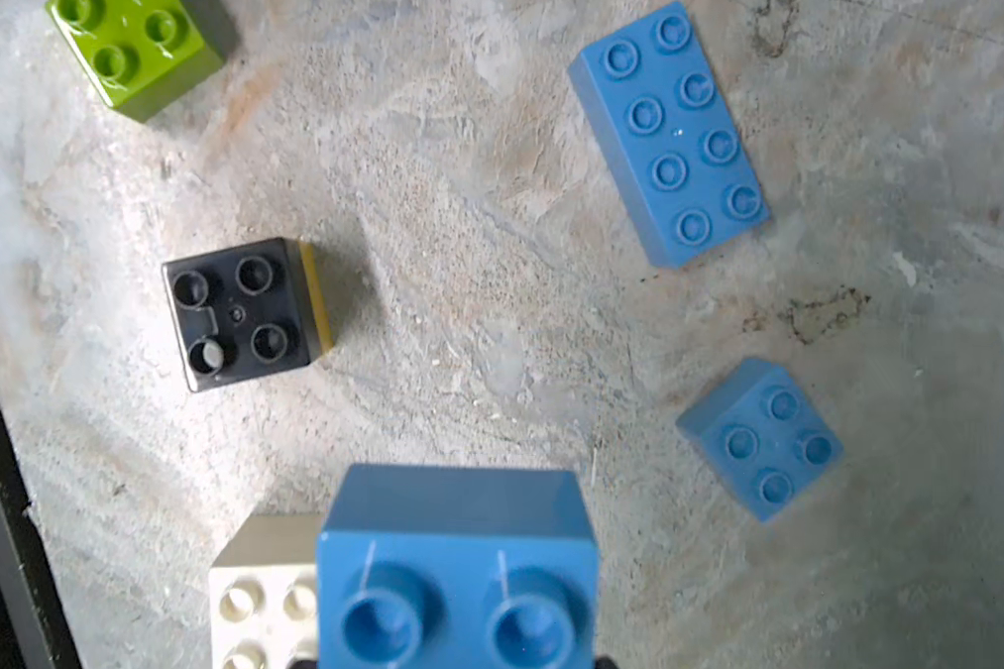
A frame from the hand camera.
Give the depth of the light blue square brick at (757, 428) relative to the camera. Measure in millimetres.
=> It's 196 millimetres away.
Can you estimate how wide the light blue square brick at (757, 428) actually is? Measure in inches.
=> Around 1.3 inches across.
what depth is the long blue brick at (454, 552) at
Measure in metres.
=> 0.082 metres.
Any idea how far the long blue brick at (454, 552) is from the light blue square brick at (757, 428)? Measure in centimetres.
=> Looks like 14.5 centimetres.
